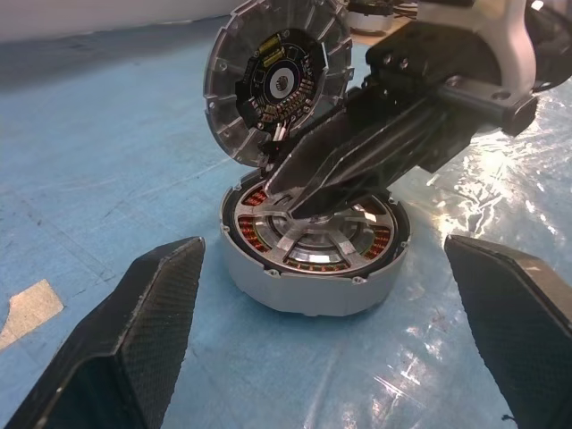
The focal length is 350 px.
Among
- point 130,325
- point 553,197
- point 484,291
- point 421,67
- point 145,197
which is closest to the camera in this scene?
point 130,325

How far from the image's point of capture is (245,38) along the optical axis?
0.472ft

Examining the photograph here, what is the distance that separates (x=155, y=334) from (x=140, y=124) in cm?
27.4

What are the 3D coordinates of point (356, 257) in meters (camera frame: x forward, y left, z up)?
(0.150, -0.030, -0.018)

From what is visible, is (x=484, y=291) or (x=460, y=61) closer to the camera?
(x=484, y=291)

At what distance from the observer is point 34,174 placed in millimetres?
239

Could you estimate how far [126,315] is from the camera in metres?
0.064

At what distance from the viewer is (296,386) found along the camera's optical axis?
137mm

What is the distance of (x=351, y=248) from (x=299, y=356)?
5.1 centimetres

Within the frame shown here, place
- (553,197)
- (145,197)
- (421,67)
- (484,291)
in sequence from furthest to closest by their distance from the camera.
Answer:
(553,197)
(145,197)
(421,67)
(484,291)

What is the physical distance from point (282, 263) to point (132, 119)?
0.241 m

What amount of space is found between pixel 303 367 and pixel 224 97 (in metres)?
0.121

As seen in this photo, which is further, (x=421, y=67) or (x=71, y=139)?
(x=71, y=139)

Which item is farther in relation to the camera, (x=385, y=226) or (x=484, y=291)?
(x=385, y=226)

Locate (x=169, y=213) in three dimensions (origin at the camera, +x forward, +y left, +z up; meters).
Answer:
(0.213, 0.072, 0.002)

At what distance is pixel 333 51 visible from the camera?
0.171 meters

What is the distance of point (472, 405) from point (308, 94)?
15.9 centimetres

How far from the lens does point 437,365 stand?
5.97 inches

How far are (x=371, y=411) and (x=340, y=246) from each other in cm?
6.7

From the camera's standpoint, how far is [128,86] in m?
0.376

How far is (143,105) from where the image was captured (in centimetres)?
33.6

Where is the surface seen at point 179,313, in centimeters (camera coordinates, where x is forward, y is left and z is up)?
(8.5, 2.6, -2.4)

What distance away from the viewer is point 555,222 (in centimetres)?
22.9
